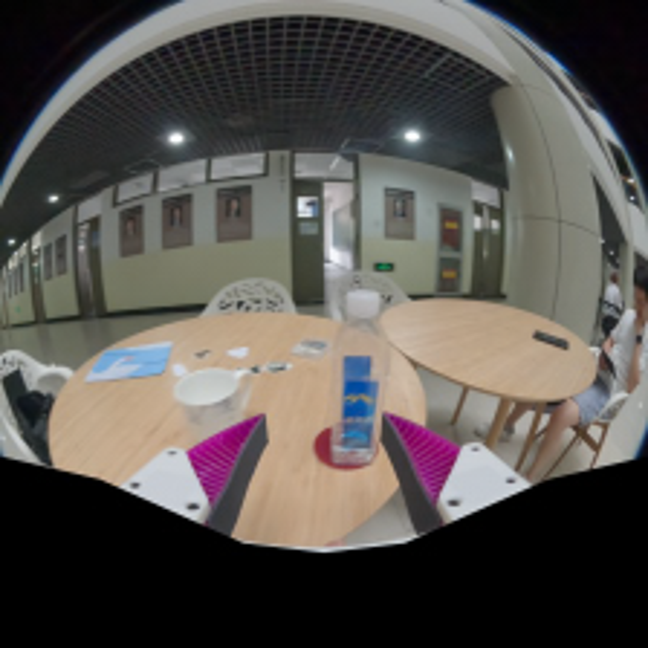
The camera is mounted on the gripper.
1. does the spot at pixel 137,166 exceed 1.5 m in distance from the camera
yep
2. How far away does the spot at pixel 232,299 sit from the point where this was shot, in m?
1.51 m, roughly.
3. Which is farther out, the spot at pixel 296,348 or the spot at pixel 348,467?
The spot at pixel 296,348 lies farther out.
4. the spot at pixel 122,316 vs the spot at pixel 467,374, which is further away
The spot at pixel 122,316 is deeper.
5. How much distance lies between the spot at pixel 122,316 and the spot at pixel 348,467, point to point, in m?
Estimated: 5.24 m.
6. What distance is the spot at pixel 125,279 from the camera at, in m?
Roughly 3.57 m from the viewpoint.
7. Measure the spot at pixel 467,374 to the spot at pixel 232,299, straight line. Answer in m.
They're about 1.37 m apart.
